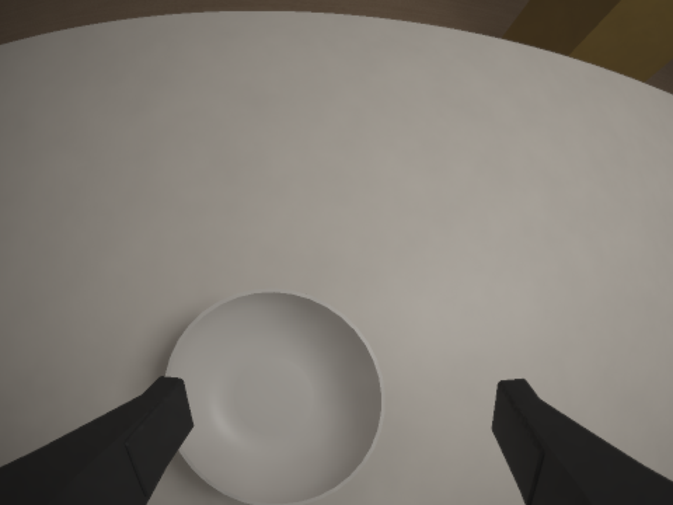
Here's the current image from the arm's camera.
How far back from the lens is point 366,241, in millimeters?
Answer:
367 millimeters.
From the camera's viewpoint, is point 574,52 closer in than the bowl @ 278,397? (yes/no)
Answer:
No.
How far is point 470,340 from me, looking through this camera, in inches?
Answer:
14.0 inches.
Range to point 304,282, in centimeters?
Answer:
34.3 centimeters.
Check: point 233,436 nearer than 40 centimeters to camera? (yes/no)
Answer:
Yes.
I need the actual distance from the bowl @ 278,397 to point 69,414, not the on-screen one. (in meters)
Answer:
0.186 meters.
